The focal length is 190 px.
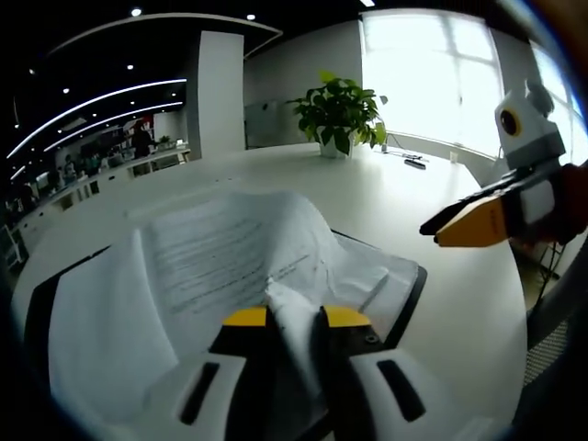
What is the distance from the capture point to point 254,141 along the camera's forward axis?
3.438 m

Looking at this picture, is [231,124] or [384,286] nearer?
[384,286]

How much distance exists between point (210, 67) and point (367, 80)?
2.124 metres

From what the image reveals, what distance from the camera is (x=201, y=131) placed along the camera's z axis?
7.261 ft

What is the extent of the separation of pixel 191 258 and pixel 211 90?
9.345 ft

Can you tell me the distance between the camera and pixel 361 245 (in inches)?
7.23

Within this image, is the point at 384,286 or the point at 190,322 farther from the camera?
the point at 384,286

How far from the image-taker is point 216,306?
0.117m

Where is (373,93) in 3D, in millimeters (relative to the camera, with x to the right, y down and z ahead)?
(297, -495, 590)

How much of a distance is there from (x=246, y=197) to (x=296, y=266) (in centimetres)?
19.3

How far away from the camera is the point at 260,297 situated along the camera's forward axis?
128 mm

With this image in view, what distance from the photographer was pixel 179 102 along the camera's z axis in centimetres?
481.8

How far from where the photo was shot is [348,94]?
0.613 metres

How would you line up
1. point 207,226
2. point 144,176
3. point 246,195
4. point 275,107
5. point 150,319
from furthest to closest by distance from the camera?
point 275,107 > point 144,176 > point 246,195 > point 207,226 > point 150,319

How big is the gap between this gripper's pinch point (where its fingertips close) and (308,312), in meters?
0.010

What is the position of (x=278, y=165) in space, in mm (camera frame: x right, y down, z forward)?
(-57, -173, 592)

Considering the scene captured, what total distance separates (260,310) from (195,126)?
2.916 meters

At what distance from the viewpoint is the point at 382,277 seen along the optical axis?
143mm

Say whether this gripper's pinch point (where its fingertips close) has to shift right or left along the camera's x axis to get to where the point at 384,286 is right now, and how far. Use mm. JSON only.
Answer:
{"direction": "right", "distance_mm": 65}

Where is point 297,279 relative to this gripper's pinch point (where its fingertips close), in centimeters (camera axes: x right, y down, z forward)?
(-0.3, -1.4, 2.5)

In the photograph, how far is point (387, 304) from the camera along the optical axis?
12.2cm

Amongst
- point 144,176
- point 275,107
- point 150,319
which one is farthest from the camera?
point 275,107

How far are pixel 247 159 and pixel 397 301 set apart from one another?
0.741 m

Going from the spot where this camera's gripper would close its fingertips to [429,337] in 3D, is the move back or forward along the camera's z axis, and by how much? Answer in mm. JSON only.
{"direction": "back", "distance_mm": 20}

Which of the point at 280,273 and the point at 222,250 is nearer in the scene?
the point at 280,273

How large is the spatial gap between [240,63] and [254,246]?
3.199 metres

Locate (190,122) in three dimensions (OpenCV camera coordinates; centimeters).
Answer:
(-158.2, -146.1, 230.2)
